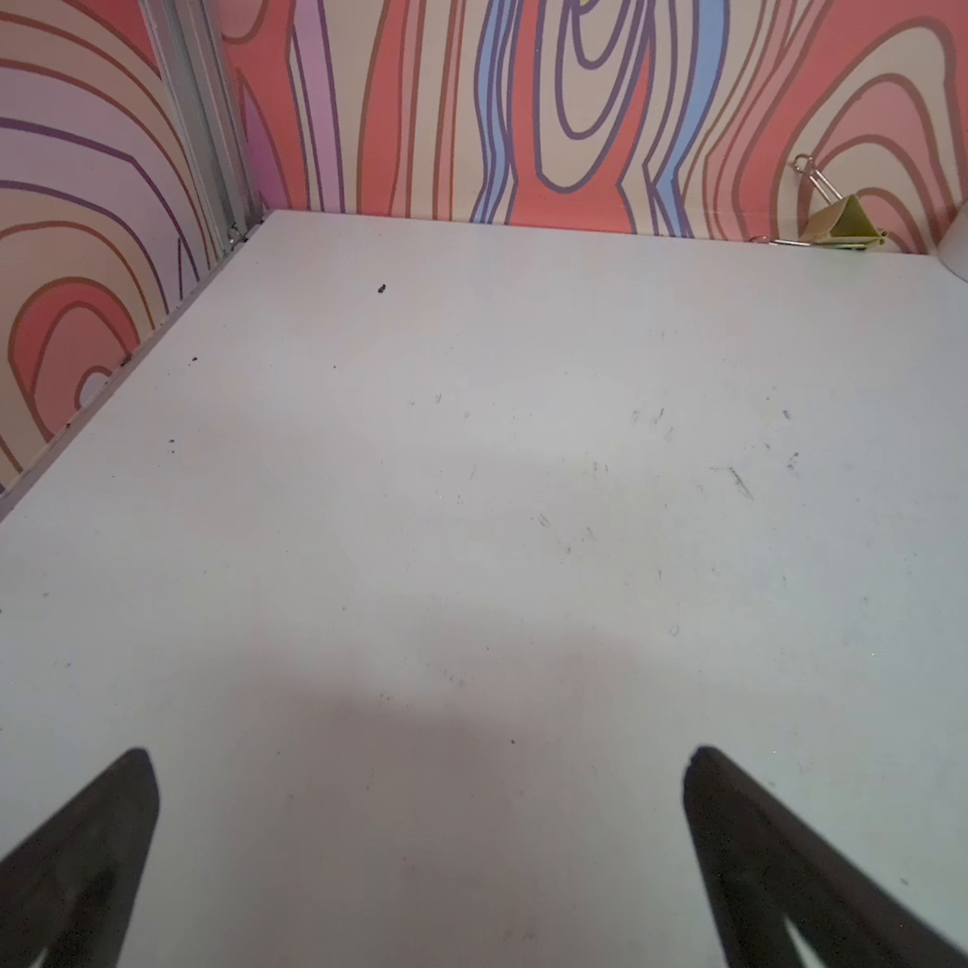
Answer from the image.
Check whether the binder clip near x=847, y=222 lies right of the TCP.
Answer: yes
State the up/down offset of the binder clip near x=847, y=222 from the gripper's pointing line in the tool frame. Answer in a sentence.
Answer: In the wrist camera image, the vertical offset of the binder clip near x=847, y=222 from the gripper's pointing line is 6.8 cm up.
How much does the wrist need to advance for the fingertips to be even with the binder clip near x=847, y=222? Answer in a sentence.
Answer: Counting only the direction the gripper points, the binder clip near x=847, y=222 is ahead of the jaw tips by 31.4 cm.
